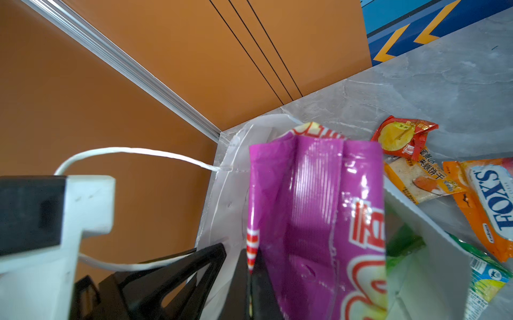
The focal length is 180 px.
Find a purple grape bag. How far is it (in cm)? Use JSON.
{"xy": [313, 210], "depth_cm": 8.6}
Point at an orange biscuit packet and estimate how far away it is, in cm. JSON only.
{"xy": [416, 176], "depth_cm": 31.0}
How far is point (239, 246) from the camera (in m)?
0.181
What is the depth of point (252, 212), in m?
0.076
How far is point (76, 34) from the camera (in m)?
0.489
